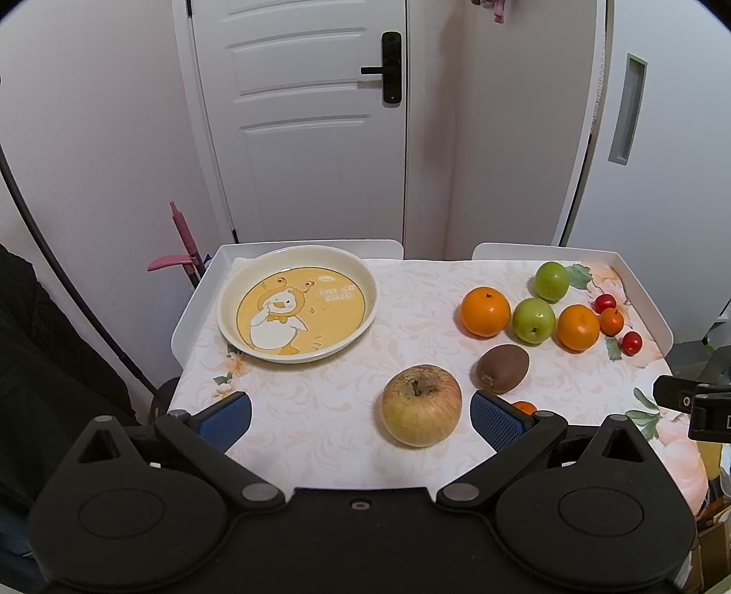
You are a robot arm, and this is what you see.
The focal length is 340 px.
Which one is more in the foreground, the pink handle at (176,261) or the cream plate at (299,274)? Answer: cream plate
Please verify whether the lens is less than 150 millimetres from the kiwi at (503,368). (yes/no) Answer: no
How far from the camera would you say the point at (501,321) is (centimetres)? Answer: 36.7
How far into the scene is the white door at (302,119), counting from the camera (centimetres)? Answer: 108.5
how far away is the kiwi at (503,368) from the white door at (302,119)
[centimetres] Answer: 114.8
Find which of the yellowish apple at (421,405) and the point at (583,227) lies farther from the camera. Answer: point at (583,227)
